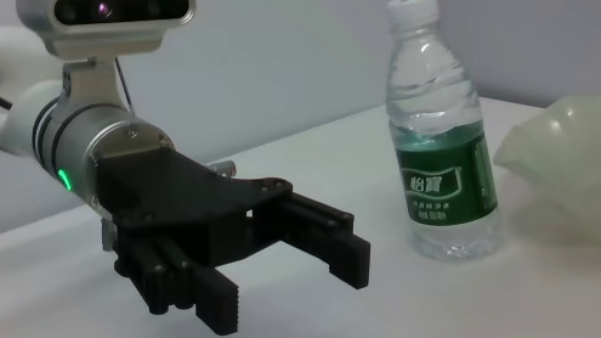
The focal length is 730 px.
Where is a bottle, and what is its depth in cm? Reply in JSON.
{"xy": [441, 136], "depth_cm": 47.3}
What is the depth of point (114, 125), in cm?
39.7
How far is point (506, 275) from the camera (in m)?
0.469
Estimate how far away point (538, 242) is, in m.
0.500
